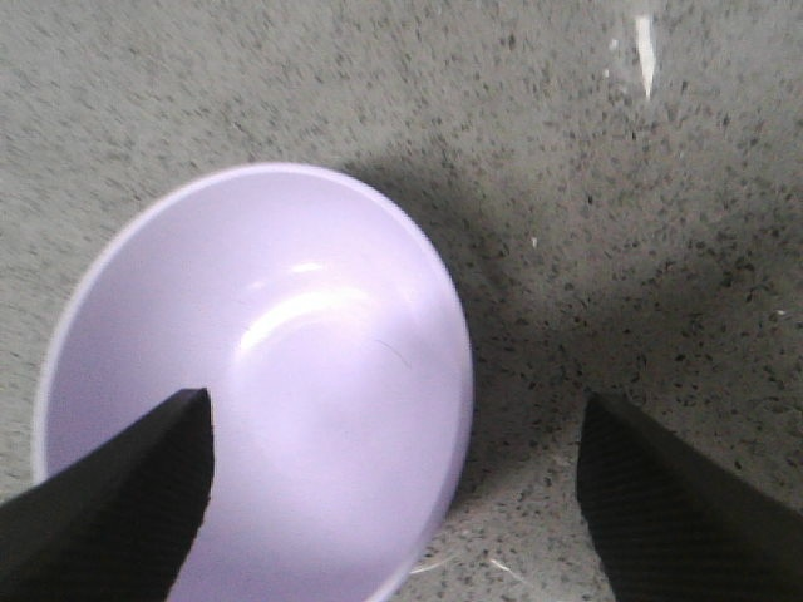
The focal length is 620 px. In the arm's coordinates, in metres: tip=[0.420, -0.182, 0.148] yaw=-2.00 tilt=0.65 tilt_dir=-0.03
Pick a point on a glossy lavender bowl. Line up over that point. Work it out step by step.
Glossy lavender bowl: at (277, 287)
Spot straight below the gripper: (462, 429)
Error right in the image ≈ -0.061 m
Error up in the image ≈ 0.045 m
Image right, in the arm's axes = (cos(yaw), sin(yaw)) = (cos(-2.00), sin(-2.00)) = (-0.416, -0.909)
Image up, in the arm's axes = (-sin(yaw), cos(yaw)) = (0.909, -0.416)
Move = error right × image right + error up × image up = -0.061 × (-0.416, -0.909) + 0.045 × (0.909, -0.416) = (0.066, 0.037) m
New position = tip + move = (0.420, -0.182) + (0.066, 0.037) = (0.486, -0.145) m
Length of the move = √(0.066² + 0.037²) = 0.076 m
Lined up already (within 0.02 m)? 0.076 ≥ 0.02, so no
